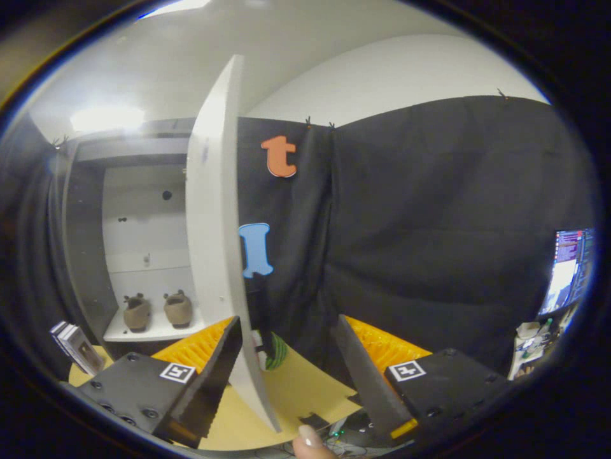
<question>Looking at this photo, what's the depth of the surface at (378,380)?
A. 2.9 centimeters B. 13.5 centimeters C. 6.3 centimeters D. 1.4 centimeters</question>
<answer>C. 6.3 centimeters</answer>
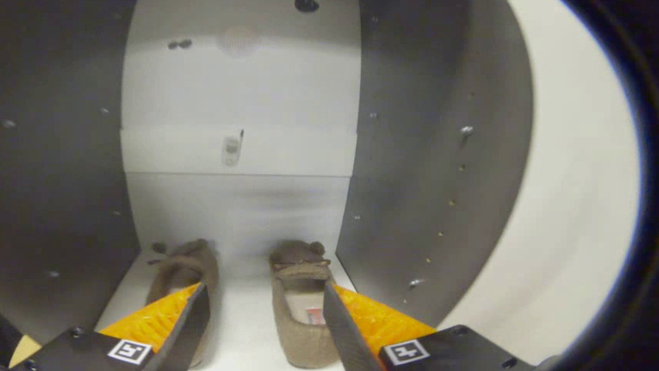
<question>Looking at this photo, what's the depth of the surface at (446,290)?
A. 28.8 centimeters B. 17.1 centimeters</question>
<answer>B. 17.1 centimeters</answer>
